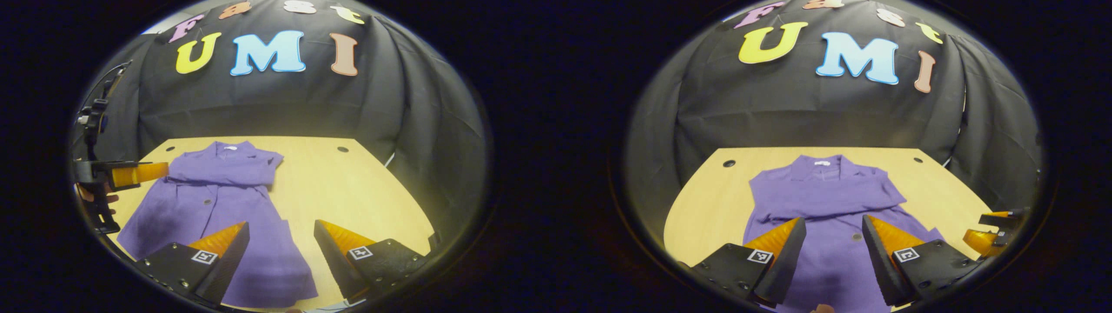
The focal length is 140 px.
Query: Say the depth of the table at x=348, y=186. Tell me briefly.
Result: I'd estimate 34.3 cm.
Query: Range to the surface at x=167, y=157? Tell me briefly.
Result: It's roughly 50.8 cm from the lens.
Query: Hey, which is nearer the camera, the surface at x=188, y=226 or the surface at x=348, y=198? Tell me briefly.
Result: The surface at x=188, y=226 is closest.
Query: For my depth test, please say which of the surface at x=220, y=73 and the surface at x=268, y=179 is the farther object. Tell me briefly.
Result: Looks like the surface at x=220, y=73.
Query: What's the distance to the surface at x=374, y=117 from the camera position? Tell me briefly.
Result: It's about 57.0 cm away.
Query: In this picture, how far from the camera is the surface at x=259, y=226? Tell me briefly.
Result: 22.8 cm, roughly.
